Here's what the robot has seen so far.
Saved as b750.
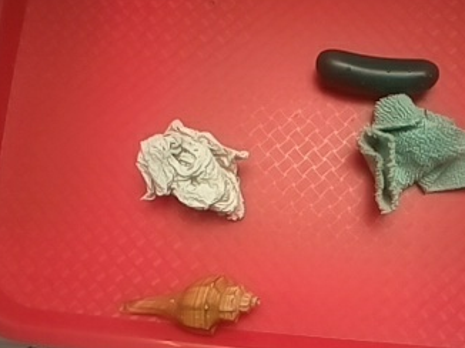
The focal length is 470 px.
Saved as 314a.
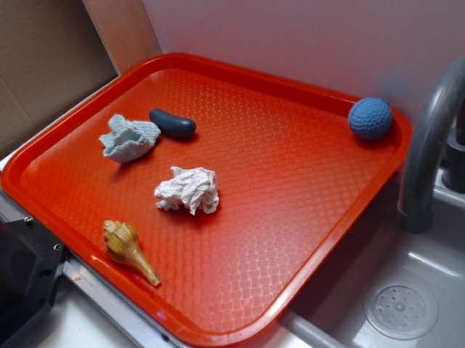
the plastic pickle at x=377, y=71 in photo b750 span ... 7.3cm
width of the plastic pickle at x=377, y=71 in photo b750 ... 2.4cm
